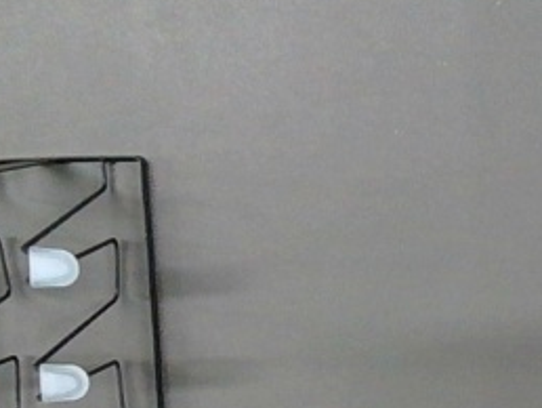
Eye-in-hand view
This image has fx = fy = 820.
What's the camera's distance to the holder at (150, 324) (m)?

0.592 meters.

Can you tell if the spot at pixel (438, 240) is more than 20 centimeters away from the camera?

Yep.

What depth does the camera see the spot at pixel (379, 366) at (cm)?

57.2 centimeters.

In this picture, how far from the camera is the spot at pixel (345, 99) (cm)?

56.1 centimeters.

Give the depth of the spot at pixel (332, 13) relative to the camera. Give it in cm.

55.7 centimeters.

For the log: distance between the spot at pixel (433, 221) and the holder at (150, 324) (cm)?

21.4 centimeters.

